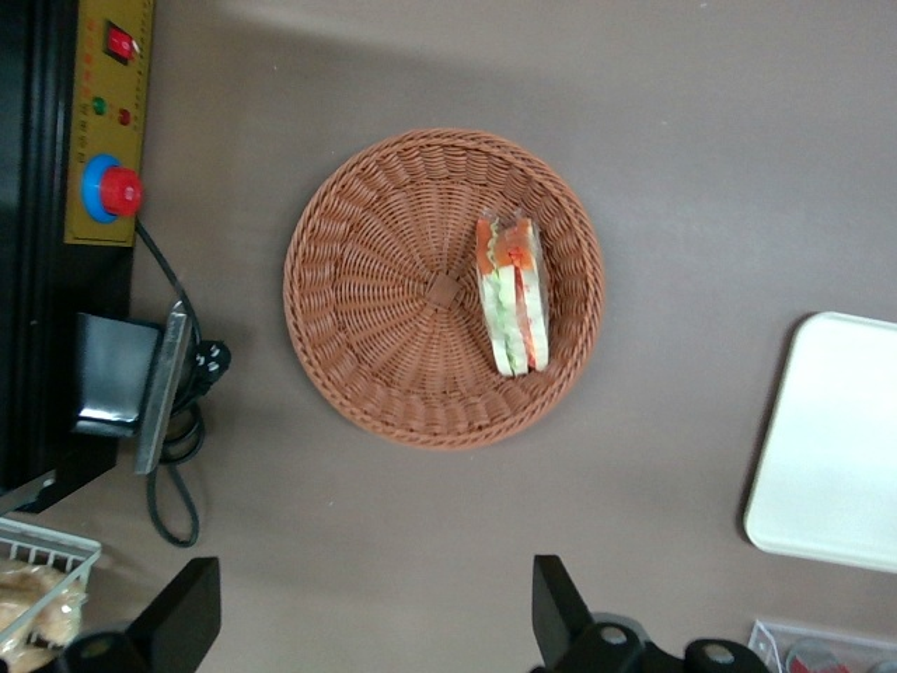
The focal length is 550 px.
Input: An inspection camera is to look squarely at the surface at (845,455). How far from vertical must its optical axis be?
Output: about 0 deg
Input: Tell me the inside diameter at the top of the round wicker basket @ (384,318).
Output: about 27 centimeters
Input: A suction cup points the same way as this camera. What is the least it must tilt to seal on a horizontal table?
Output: about 8 deg
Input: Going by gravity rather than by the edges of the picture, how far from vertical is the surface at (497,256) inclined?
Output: about 21 deg
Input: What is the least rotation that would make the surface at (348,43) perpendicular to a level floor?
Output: about 90 deg
